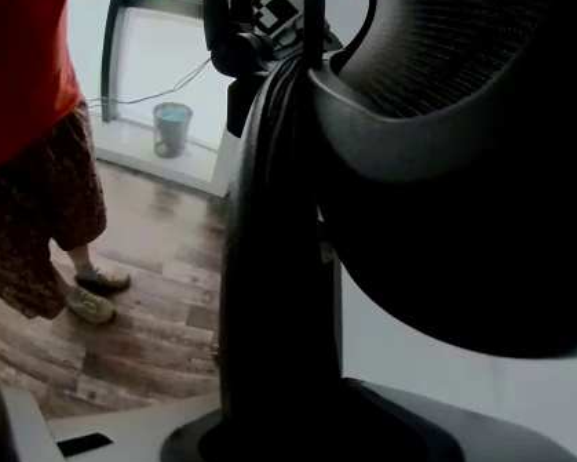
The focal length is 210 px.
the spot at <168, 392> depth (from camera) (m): 0.63
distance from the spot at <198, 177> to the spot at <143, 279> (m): 0.72
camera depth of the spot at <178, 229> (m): 1.12
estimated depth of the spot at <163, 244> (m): 1.03
